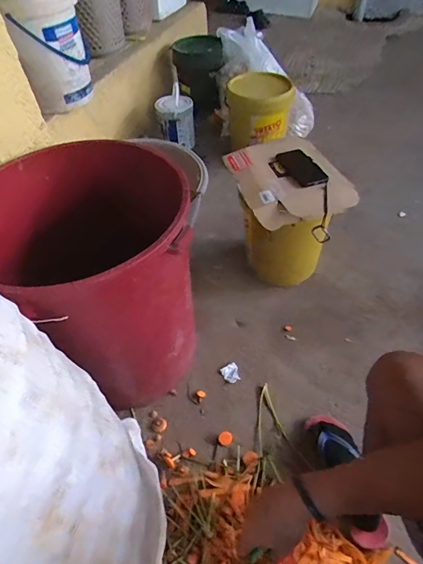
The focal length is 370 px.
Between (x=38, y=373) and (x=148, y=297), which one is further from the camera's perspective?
(x=148, y=297)

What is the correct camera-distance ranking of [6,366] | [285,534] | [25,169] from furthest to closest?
[25,169], [285,534], [6,366]

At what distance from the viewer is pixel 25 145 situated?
0.85 meters

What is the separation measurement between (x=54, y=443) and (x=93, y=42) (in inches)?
74.97

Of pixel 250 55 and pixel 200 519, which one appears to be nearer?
pixel 200 519

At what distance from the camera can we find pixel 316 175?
3.304ft

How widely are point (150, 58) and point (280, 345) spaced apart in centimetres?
157.3

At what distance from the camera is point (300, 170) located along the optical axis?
3.403ft

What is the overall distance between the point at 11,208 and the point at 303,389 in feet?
2.88

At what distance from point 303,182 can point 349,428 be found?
25.71 inches

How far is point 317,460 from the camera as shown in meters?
0.88

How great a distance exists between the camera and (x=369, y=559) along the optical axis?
74.9cm

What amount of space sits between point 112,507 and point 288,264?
90.6cm

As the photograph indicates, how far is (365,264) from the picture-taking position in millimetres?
1343

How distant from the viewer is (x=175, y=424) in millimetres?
954

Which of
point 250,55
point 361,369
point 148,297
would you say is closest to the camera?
point 148,297

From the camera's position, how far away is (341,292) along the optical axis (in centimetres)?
124.4

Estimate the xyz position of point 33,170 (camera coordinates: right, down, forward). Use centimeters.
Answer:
(-39.7, -24.9, 83.3)

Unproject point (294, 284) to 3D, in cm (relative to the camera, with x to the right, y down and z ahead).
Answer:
(28.8, 0.9, 129.1)

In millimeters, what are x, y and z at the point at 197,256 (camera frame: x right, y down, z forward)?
(-48, -88, 1306)

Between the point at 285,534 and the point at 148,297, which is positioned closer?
the point at 285,534

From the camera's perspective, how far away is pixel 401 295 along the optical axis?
49.55 inches

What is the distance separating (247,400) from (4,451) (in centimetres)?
73.1
